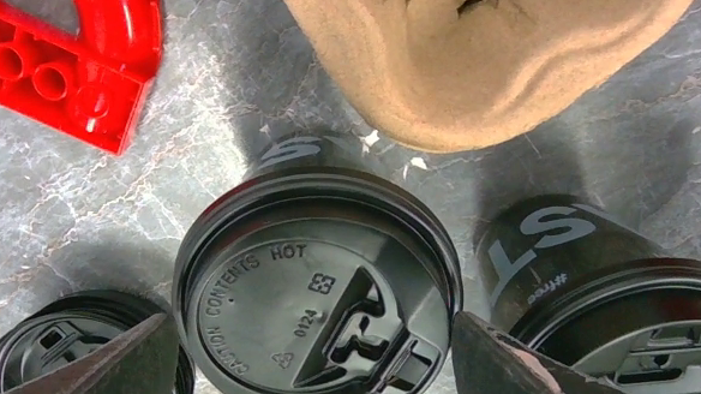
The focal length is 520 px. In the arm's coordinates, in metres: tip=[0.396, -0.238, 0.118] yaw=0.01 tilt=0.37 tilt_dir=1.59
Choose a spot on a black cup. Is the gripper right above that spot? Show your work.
Black cup: at (319, 281)
Where the gripper would land: (312, 321)
Offset right in the picture ≈ 0.002 m
Offset up in the picture ≈ 0.013 m
Picture right, in the arm's axes = (cos(yaw), sin(yaw)) = (cos(0.01), sin(0.01)) = (1.000, 0.010)
Picture up, in the arm's axes = (-sin(yaw), cos(yaw)) = (-0.010, 1.000)
Move = offset right × picture right + offset up × picture up = 0.002 × (1.000, 0.010) + 0.013 × (-0.010, 1.000) = (0.002, 0.013) m
Target = tip + move = (0.396, -0.238) + (0.002, 0.013) = (0.398, -0.225) m
Distance to move = √(0.002² + 0.013²) = 0.013 m
Lined up (within 0.02 m)? 0.013 < 0.02, so yes
